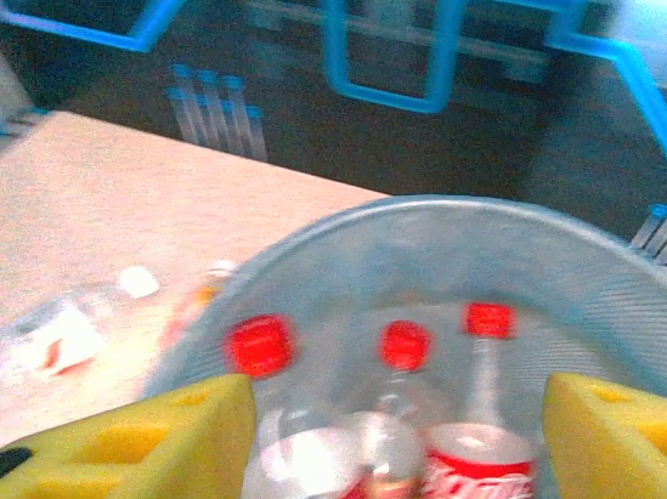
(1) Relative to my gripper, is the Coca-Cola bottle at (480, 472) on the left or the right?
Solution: Hmm, right.
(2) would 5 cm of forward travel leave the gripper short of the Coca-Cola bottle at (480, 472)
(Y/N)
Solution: Y
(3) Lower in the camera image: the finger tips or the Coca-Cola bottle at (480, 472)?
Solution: In the camera image, the Coca-Cola bottle at (480, 472) appears lower than the finger tips.
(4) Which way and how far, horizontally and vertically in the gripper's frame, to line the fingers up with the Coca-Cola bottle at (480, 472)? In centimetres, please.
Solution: Shift 4.5 cm to the right and 15.6 cm down.
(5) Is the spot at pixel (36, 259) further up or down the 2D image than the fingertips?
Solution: In the 2D image, the spot at pixel (36, 259) appears further up.
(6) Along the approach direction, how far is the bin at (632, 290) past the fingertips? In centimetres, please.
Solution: 13.3 cm from the fingertips.
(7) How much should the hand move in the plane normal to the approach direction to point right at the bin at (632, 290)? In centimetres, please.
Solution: The alignment correction needed for the bin at (632, 290) in gripper coordinates is 12.1 cm to the right and 6.6 cm down.
